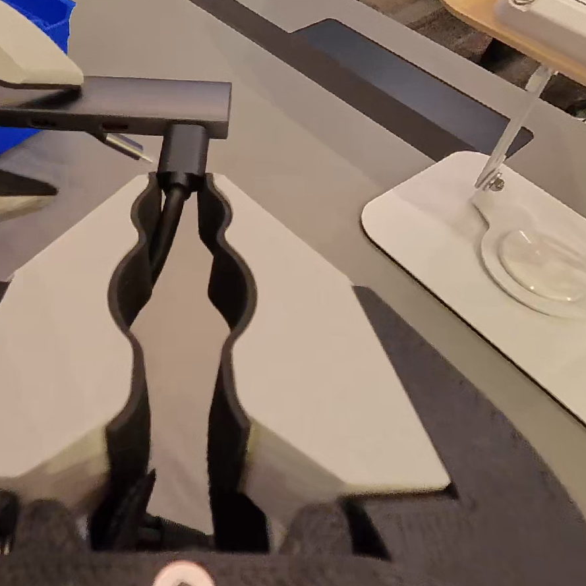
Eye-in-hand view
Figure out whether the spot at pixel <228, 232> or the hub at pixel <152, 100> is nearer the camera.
The spot at pixel <228, 232> is nearer the lens.
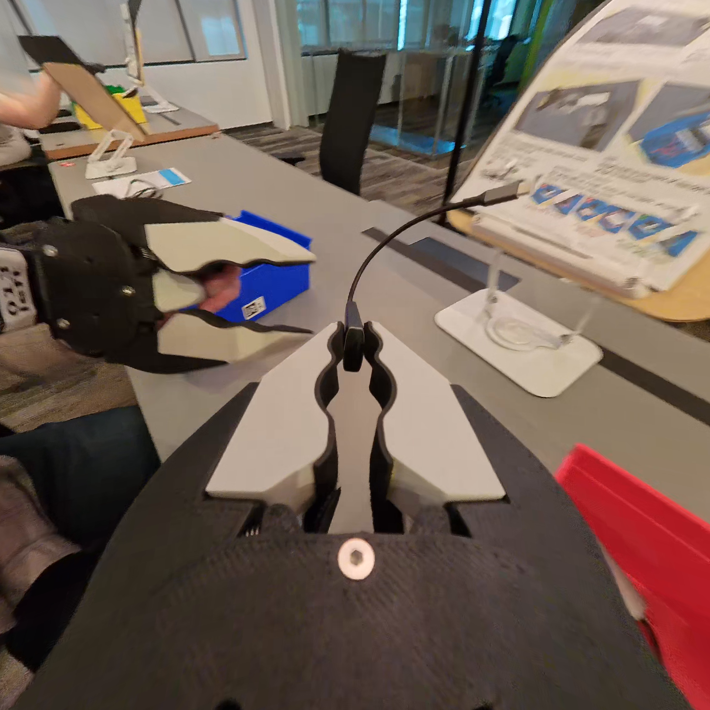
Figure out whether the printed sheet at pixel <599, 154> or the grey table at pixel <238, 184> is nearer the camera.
The printed sheet is nearer the lens.
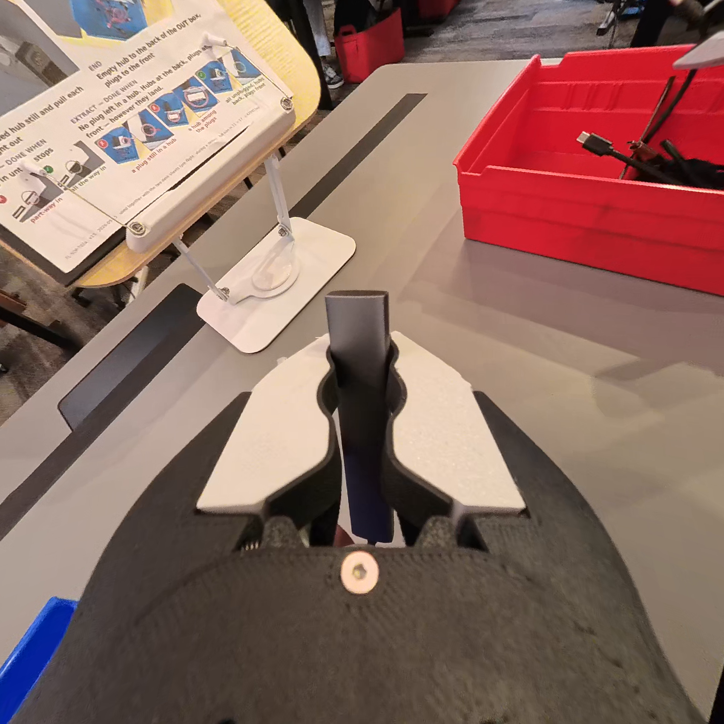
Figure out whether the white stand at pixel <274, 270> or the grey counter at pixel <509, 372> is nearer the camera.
The grey counter is nearer the lens.
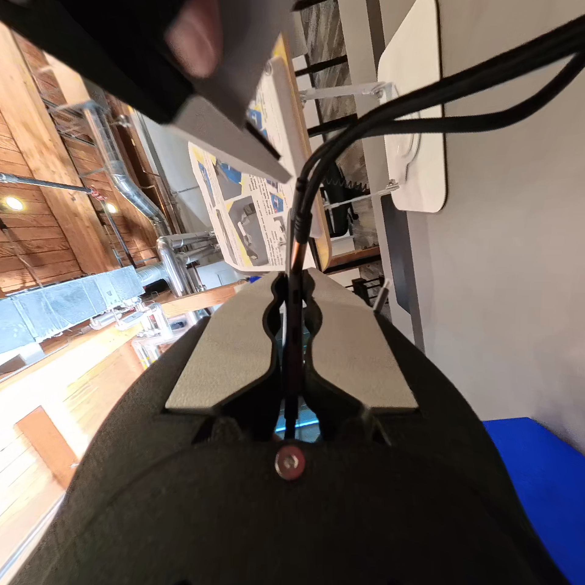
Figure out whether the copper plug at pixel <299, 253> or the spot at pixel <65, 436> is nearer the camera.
The copper plug at pixel <299, 253> is nearer the lens.
